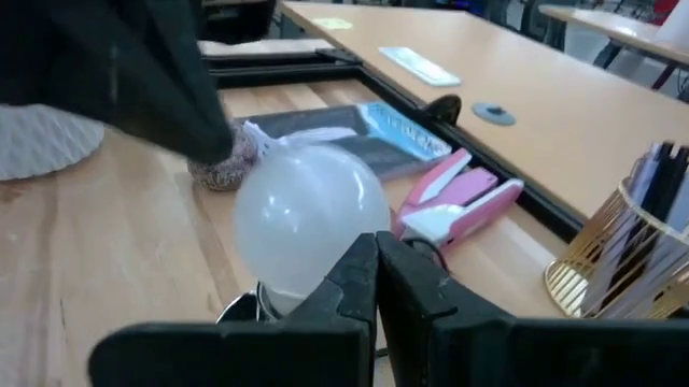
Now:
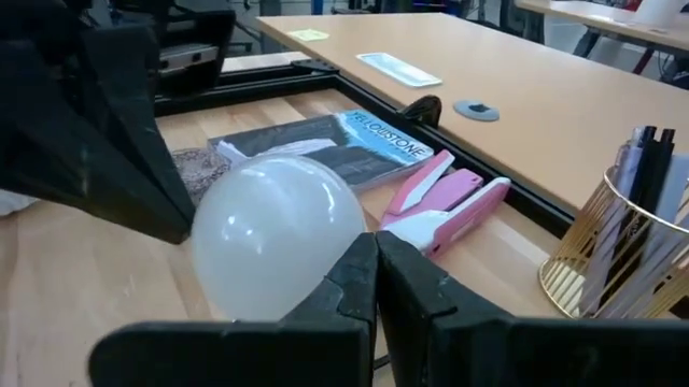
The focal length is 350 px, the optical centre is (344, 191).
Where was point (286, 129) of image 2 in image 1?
[309, 115]
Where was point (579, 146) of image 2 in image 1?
[592, 157]
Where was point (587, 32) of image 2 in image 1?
[609, 44]
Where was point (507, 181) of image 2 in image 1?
[520, 183]
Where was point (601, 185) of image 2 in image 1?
[613, 195]
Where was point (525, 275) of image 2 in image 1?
[531, 275]
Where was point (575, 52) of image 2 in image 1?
[595, 62]
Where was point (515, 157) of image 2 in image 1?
[529, 162]
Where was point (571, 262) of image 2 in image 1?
[576, 266]
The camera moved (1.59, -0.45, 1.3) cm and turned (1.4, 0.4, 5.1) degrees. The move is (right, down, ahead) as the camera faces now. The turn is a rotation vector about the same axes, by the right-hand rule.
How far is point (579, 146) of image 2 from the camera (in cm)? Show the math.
Same point in image 1: (592, 157)
Lens distortion: small
Corrected for the turn = (592, 157) rotated by (-1.4, -0.4, -5.1) degrees = (584, 144)
Shift in x = 584 - 579 = 5 px, too small to triangulate
Estimated depth ≈ 49.2 cm
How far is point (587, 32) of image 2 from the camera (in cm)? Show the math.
Same point in image 1: (609, 44)
Lens distortion: small
Corrected for the turn = (609, 44) rotated by (-1.4, -0.4, -5.1) degrees = (589, 32)
Shift in x = 589 - 587 = 2 px, too small to triangulate
Estimated depth ≈ 194.1 cm
